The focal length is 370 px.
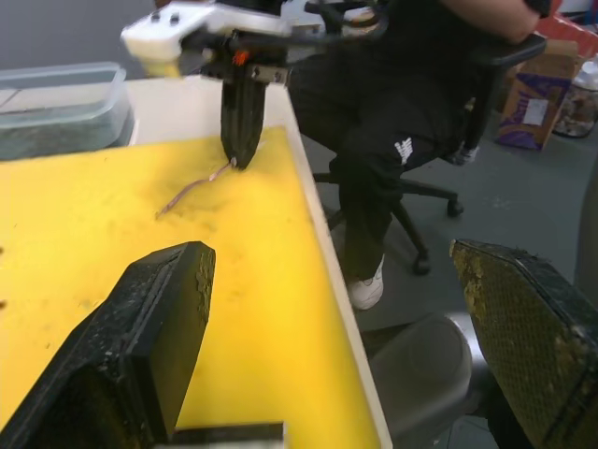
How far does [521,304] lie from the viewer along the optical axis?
70mm

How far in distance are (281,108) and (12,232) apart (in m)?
0.297

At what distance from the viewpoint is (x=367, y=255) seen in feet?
3.351

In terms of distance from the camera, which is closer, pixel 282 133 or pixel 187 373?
pixel 187 373

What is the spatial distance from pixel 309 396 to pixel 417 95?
0.834 m

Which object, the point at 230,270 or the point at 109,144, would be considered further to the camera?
the point at 109,144

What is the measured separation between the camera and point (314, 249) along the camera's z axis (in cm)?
25.1

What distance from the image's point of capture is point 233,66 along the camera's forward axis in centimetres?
25.8

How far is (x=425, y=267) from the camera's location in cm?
119.5

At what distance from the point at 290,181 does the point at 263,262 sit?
0.091 metres

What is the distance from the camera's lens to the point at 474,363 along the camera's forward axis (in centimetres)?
30.6

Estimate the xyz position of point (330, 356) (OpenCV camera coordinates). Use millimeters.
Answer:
(16, 69, 192)

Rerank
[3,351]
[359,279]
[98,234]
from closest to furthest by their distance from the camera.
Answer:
[3,351], [98,234], [359,279]

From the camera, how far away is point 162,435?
0.063 meters

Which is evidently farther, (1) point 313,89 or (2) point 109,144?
(1) point 313,89

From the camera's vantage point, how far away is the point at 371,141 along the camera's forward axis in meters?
0.835

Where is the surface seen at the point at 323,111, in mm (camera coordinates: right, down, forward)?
(61, -290, 944)

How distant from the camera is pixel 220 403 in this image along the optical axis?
0.173m

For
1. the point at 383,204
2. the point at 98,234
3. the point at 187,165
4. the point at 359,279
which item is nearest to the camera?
the point at 98,234

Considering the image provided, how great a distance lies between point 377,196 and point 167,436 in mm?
856

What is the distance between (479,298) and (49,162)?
15.34 inches

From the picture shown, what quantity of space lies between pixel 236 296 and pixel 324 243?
7.3 centimetres

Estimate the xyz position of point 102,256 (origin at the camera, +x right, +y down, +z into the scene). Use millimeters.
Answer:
(-135, 22, 249)
